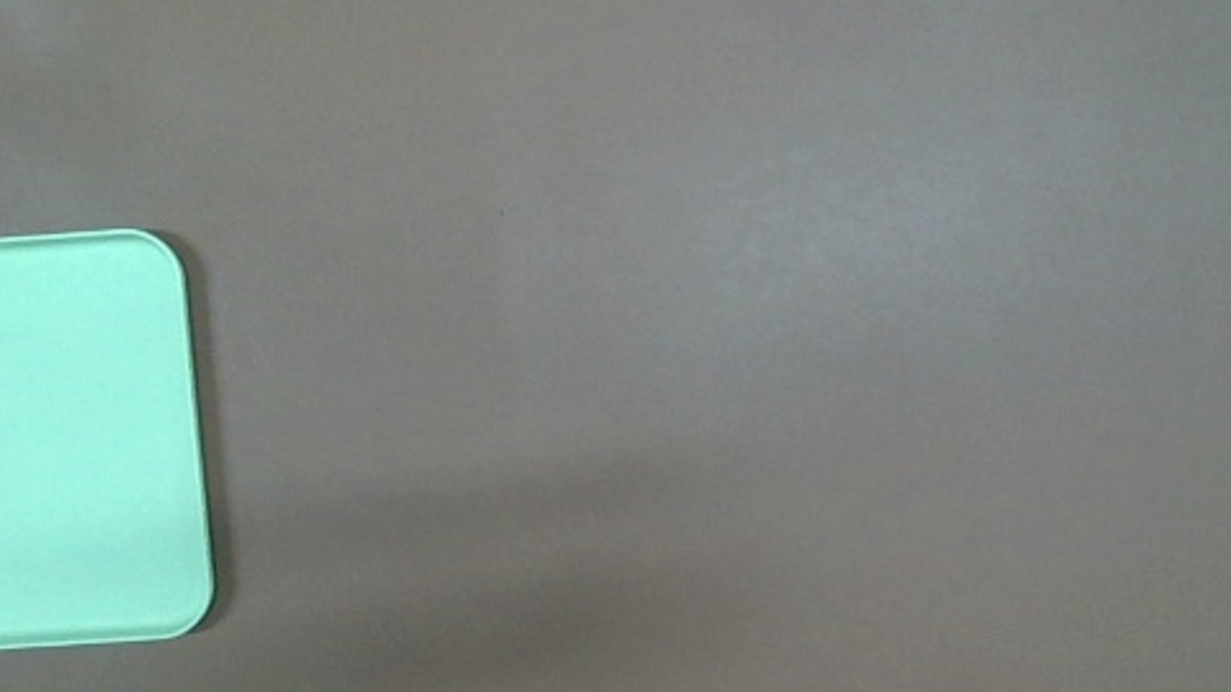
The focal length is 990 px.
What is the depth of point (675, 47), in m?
0.623
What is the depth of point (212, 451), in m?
0.640
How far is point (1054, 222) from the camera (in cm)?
62.6
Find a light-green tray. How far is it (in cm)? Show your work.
Pixel: (34, 494)
Edges: (13, 239), (40, 645)
Size in pixels = sqrt((40 - 13)**2 + (645 - 239)**2) = 407 px
True size ~ 26.6 cm
Distance from the camera = focal length * true size / size in pixels = 990 * 26.6 / 407 = 64.7 cm
